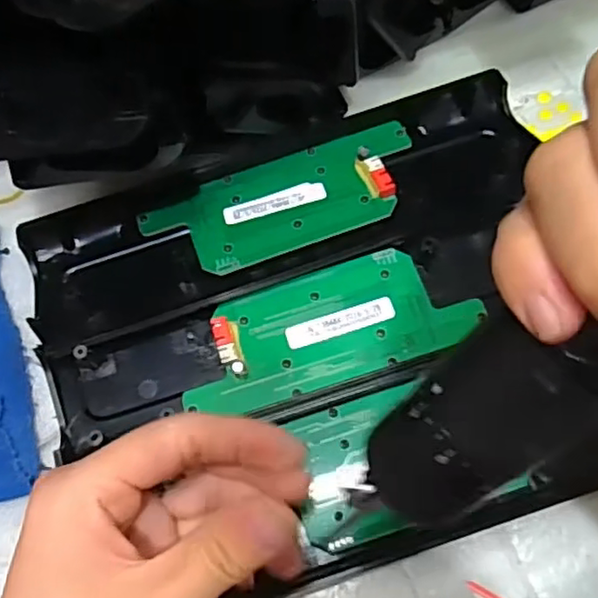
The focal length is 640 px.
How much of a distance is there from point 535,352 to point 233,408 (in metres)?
0.165

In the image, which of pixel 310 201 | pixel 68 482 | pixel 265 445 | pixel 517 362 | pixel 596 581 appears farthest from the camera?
pixel 310 201

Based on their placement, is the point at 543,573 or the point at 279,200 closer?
the point at 543,573

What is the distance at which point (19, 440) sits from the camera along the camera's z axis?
280 mm

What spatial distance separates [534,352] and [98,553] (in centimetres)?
13.4

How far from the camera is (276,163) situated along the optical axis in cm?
32.0

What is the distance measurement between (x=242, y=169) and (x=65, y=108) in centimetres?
9.9

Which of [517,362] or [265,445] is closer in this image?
[517,362]

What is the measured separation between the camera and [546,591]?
0.258 metres

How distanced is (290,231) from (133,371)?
0.096 meters

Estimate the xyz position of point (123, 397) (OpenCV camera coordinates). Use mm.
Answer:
(-79, 44, 288)

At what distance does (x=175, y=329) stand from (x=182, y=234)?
45mm

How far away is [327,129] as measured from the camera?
0.322 metres

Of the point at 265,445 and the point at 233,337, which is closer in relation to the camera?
the point at 265,445

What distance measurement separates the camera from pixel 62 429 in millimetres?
278

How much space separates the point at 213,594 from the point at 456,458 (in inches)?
3.31

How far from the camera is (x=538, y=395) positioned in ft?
0.453

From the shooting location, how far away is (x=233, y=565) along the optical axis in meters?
0.184

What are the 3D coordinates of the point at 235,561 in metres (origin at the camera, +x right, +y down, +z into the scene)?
(-0.018, 0.075, 0.183)

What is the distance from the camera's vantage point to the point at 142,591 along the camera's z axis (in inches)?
7.20

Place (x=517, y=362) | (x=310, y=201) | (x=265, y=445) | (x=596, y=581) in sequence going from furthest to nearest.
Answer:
(x=310, y=201), (x=596, y=581), (x=265, y=445), (x=517, y=362)

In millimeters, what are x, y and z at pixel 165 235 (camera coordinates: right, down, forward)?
(-63, -30, 303)

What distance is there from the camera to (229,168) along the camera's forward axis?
12.64 inches
